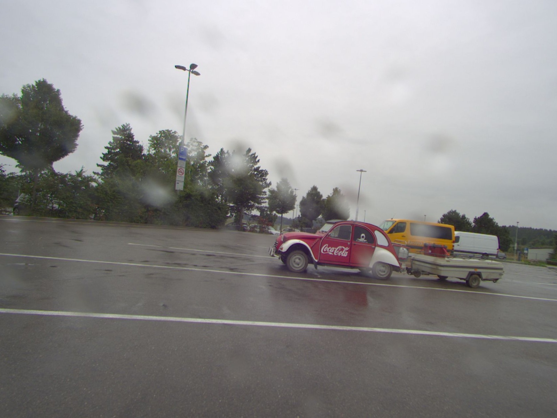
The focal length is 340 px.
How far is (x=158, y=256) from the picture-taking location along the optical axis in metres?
9.06

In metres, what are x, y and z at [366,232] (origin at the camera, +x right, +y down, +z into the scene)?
(2.74, 0.69, 10.50)

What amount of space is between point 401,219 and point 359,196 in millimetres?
28094

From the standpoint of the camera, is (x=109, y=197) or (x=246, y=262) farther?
(x=109, y=197)

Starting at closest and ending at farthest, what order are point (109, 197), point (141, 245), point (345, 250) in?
1. point (345, 250)
2. point (141, 245)
3. point (109, 197)

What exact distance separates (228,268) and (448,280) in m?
7.11

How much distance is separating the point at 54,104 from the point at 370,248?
1640 centimetres

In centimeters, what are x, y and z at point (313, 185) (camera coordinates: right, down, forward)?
(394, -252, 3862)

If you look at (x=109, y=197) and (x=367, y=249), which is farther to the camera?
(x=109, y=197)

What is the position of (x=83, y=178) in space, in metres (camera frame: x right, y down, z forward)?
(-10.08, -1.51, 18.37)

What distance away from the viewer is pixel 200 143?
5723 centimetres

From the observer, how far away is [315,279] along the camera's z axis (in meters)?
8.25

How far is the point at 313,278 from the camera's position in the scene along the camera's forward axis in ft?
28.1

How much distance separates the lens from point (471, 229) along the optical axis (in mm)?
37772

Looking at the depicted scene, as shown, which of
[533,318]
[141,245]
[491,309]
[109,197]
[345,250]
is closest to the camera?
[533,318]

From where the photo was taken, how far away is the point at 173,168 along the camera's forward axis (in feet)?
148

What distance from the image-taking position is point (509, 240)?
2943 inches

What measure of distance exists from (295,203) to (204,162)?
28484mm

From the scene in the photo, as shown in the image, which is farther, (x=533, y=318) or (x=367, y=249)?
(x=367, y=249)

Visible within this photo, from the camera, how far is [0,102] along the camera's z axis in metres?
16.1

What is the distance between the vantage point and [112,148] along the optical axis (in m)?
53.3

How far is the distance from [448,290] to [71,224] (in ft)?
48.5

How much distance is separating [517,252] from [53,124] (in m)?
83.6
